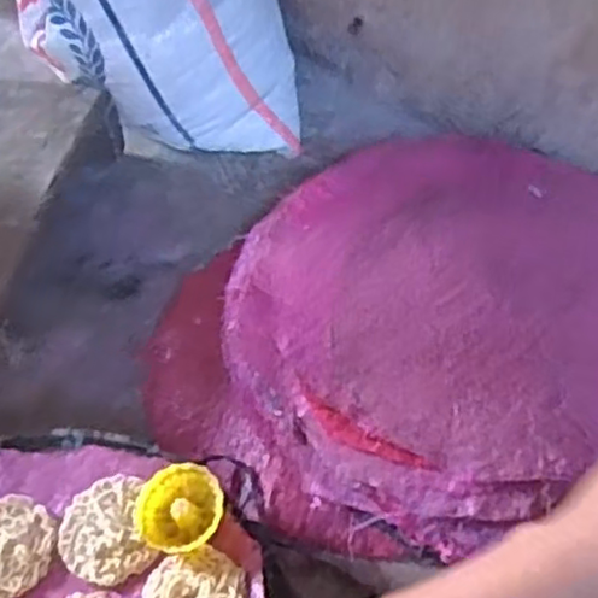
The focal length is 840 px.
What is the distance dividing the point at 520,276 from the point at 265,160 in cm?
34.1

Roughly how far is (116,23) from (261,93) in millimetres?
185

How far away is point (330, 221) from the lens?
81.7 cm

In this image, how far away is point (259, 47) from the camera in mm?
941

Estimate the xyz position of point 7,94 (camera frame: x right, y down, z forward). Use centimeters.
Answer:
(-32.2, -22.8, 92.7)

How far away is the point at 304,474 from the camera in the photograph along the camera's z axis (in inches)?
27.29

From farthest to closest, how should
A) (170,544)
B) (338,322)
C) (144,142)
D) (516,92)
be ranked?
1. (144,142)
2. (516,92)
3. (338,322)
4. (170,544)

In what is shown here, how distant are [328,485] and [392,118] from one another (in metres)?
0.489

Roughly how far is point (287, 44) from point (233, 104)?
0.112m

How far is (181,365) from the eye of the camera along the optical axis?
2.612ft

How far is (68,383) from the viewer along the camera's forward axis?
2.638 ft

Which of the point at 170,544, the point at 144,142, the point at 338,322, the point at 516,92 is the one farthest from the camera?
the point at 144,142

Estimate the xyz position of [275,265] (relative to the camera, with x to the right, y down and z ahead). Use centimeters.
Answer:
(-2.1, -3.2, 79.4)

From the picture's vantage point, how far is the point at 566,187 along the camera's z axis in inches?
32.09

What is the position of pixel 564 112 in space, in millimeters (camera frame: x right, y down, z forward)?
(263, -184, 808)

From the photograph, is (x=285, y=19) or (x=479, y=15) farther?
(x=285, y=19)

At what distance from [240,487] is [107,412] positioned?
15.1 centimetres

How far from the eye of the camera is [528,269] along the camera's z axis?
2.497 feet

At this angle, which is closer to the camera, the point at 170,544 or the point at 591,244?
the point at 170,544

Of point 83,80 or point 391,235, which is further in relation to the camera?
point 83,80

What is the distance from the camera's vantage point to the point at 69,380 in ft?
2.648

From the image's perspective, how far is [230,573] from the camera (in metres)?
0.600

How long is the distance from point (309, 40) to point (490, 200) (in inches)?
13.67
